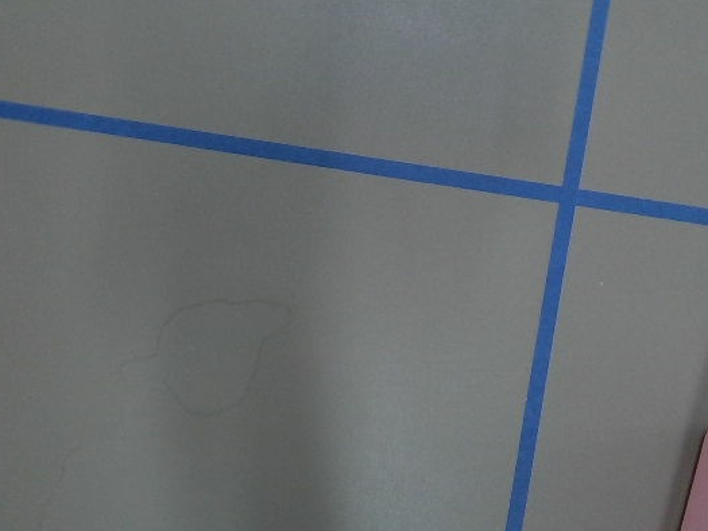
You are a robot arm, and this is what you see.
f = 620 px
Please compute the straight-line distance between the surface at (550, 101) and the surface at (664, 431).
209 mm.
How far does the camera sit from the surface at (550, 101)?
364 mm.
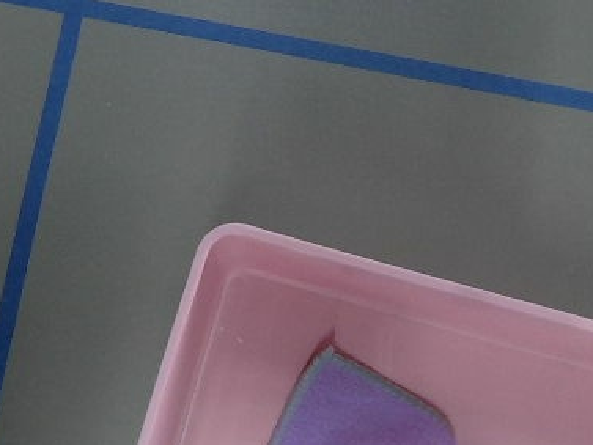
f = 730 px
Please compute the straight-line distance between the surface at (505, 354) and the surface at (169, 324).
169 mm.
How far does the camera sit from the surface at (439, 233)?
382 mm.
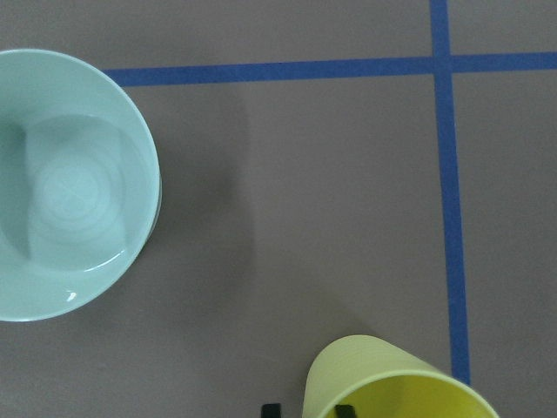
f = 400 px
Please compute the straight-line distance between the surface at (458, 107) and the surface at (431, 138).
23 mm.
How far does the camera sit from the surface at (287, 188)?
219 mm.
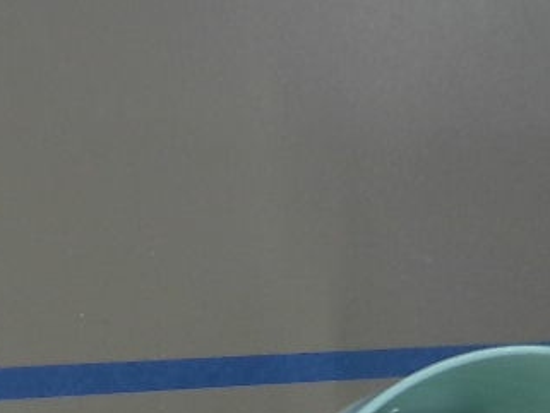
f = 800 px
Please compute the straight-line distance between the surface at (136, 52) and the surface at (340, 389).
131 mm.
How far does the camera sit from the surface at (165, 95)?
261 mm.
